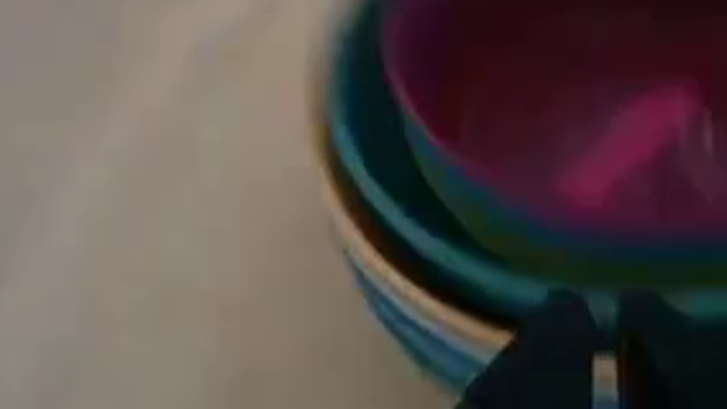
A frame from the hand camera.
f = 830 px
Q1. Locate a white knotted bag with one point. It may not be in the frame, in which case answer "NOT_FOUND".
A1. NOT_FOUND

